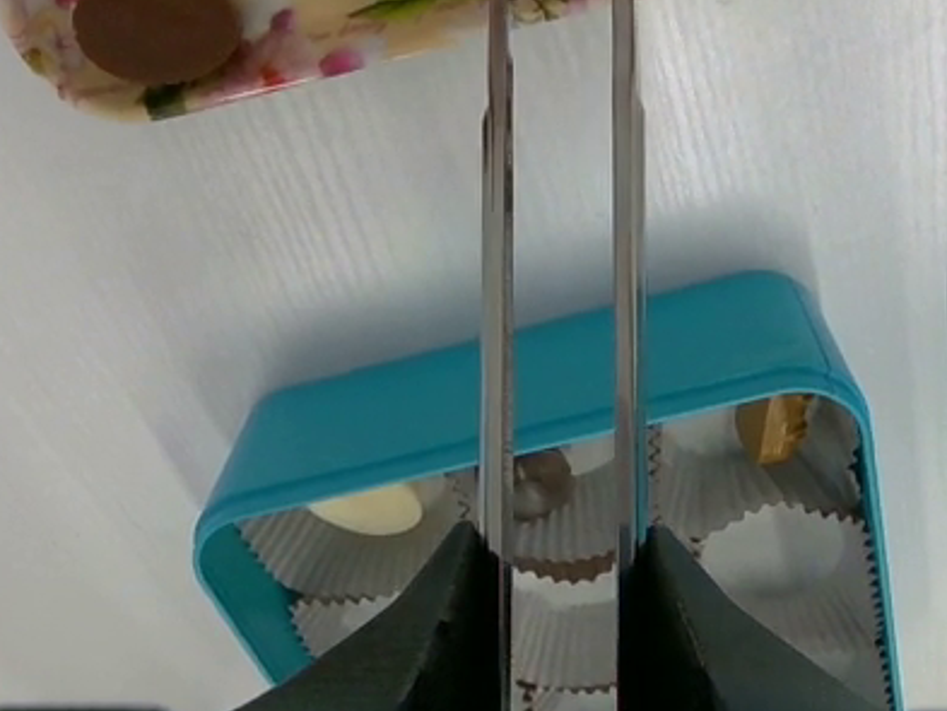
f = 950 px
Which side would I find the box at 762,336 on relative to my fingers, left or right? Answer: right
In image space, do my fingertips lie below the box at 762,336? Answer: yes
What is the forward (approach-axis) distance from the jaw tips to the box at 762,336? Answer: 3.6 in
